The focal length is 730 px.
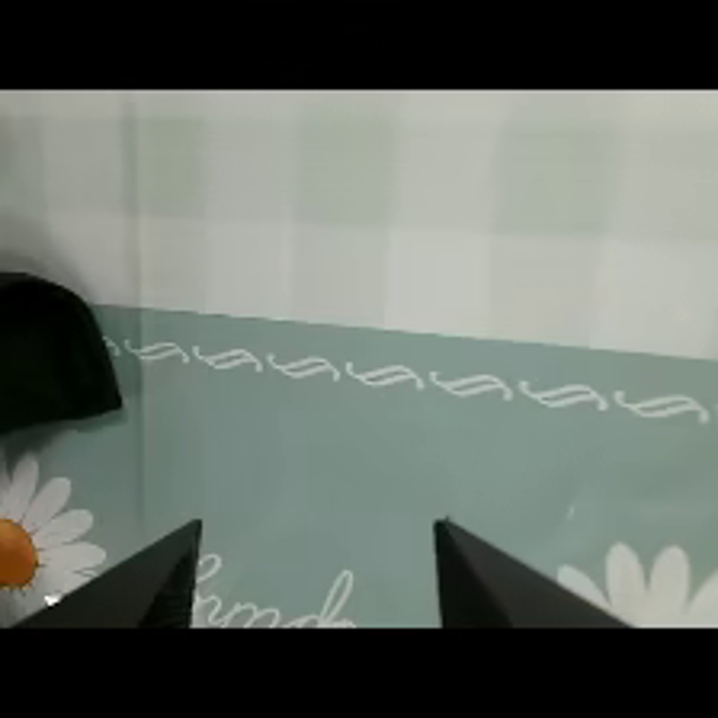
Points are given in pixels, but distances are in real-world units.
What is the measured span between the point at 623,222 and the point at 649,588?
0.15 meters

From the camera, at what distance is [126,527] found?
0.38 metres

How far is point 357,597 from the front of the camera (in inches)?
13.67

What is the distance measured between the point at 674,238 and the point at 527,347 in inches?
2.61

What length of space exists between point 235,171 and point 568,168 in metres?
0.14

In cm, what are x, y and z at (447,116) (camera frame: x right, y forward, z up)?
(5.3, 28.9, 11.1)

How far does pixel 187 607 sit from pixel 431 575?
17.8 cm

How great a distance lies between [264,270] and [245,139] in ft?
0.18

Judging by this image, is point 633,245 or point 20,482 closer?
point 633,245

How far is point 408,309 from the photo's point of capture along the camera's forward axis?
311mm

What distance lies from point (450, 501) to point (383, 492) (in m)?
0.03

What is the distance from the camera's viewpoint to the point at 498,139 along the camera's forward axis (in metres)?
0.29

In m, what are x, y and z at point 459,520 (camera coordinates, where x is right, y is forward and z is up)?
(0.066, 0.325, -0.054)

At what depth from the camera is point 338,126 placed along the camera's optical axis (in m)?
0.30

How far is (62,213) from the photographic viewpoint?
34.7cm

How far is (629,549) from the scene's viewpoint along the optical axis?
30.6cm

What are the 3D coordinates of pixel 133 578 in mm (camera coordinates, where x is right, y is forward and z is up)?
(-37, 153, -38)

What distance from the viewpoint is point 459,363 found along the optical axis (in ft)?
1.02

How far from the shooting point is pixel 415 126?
293mm
